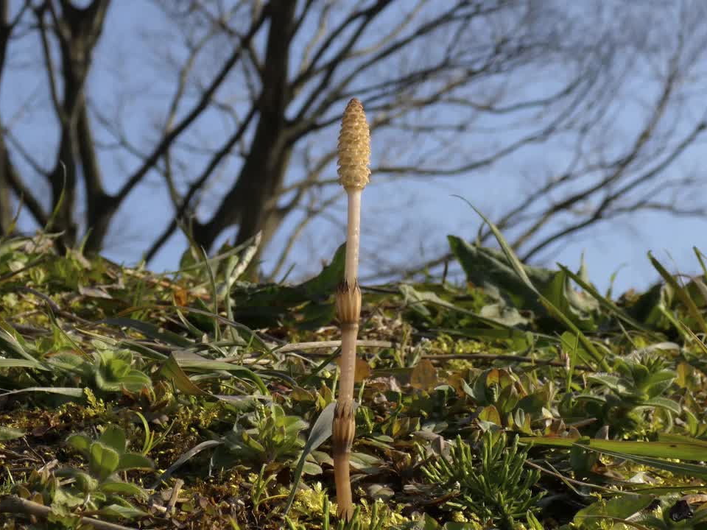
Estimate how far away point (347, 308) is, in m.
0.540
